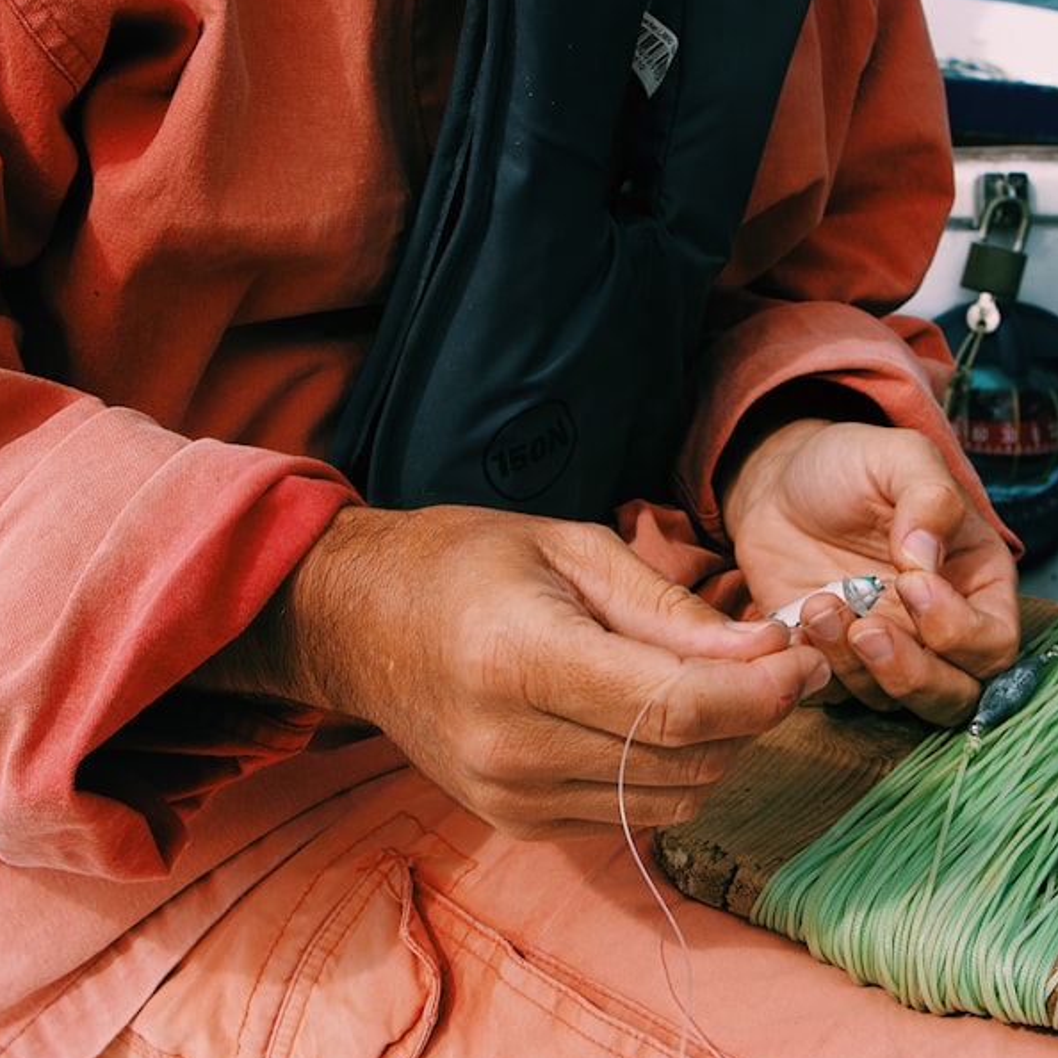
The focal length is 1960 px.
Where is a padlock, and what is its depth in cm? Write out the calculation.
Position in the image: (998, 257)
Endpoints: (991, 294), (1010, 195)
Size in pixels = √((1010 − 991)² + (294 − 195)²) = 101 px
Real size ≈ 6.4 cm
Distance from the camera = focal length × real size / size in pixels = 1960 × 6.4 / 101 = 124.2 cm
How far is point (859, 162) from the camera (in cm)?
96.7
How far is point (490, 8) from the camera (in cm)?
75.1
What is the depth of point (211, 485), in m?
0.679
